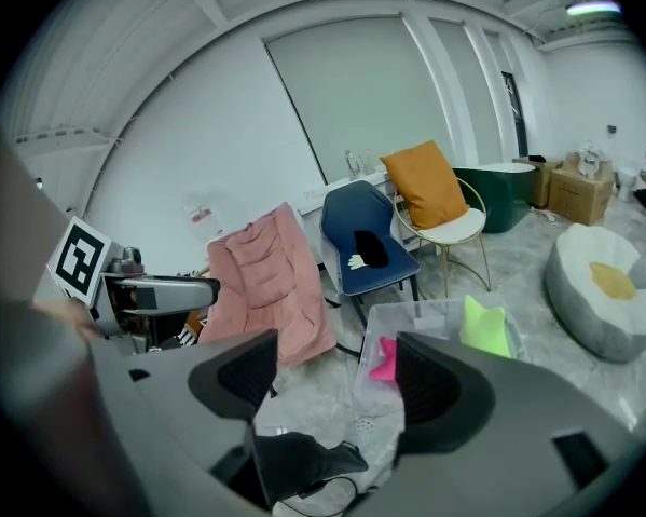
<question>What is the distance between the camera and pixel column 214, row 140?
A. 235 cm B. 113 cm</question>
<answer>B</answer>
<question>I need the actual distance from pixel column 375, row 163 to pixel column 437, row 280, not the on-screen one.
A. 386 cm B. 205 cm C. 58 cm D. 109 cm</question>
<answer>D</answer>
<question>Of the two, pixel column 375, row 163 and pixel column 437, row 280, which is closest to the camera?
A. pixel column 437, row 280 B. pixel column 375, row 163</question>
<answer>A</answer>
